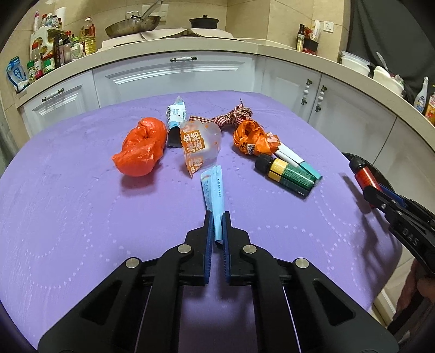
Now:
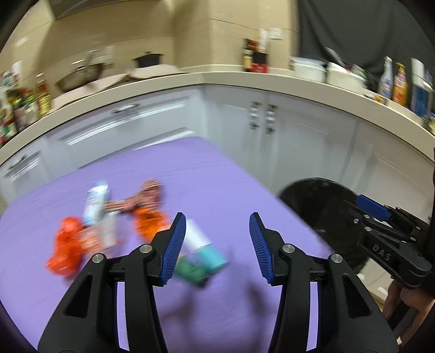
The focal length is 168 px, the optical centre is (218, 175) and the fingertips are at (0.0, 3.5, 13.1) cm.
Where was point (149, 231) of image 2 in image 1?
[251, 140]
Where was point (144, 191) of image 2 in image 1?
[236, 111]
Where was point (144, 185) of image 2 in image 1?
[234, 108]
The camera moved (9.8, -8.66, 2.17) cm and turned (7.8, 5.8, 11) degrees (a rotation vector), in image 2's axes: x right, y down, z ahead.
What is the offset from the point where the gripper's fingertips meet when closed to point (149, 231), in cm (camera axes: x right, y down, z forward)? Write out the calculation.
Same point in image 1: (251, 140)
Lens distortion: too large to triangulate
Estimated depth ≈ 17.8 cm
Right of the camera ≈ -8.1 cm
Down from the camera ≈ 6.5 cm
Offset = (right, down, depth) - fingertips = (-8.1, 6.5, 17.8) - (0.0, 3.5, 13.1) = (-8.1, 3.0, 4.7) cm
Is that point where the fingertips would close? no
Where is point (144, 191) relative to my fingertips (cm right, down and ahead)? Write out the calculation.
Same point in image 1: (236, 111)
Lens distortion: too large to triangulate
Estimated depth ≈ 23.1 cm
Right of the camera ≈ -11.0 cm
Down from the camera ≈ 2.2 cm
Offset = (right, down, depth) - fingertips = (-11.0, 2.2, 23.1) - (0.0, 3.5, 13.1) = (-11.0, -1.3, 10.0) cm
Is that point where the fingertips would close? no
